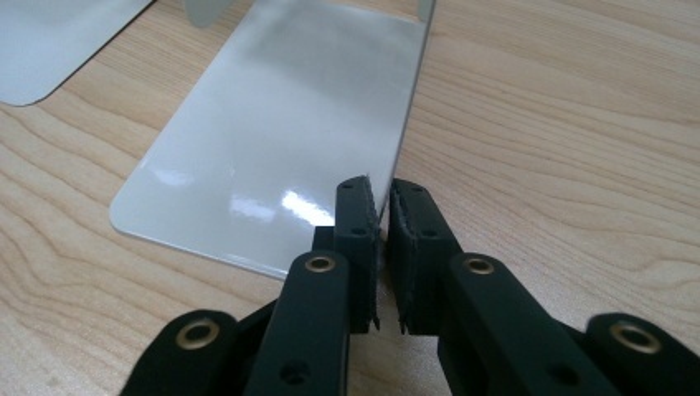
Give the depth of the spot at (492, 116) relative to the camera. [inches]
Depth: 6in.
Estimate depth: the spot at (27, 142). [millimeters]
It's roughly 131mm from the lens.
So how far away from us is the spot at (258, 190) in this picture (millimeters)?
Looks like 121mm.
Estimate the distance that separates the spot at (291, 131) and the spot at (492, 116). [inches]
Close to 3in.
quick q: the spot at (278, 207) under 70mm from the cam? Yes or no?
No.
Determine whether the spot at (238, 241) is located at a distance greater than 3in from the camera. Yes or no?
Yes.
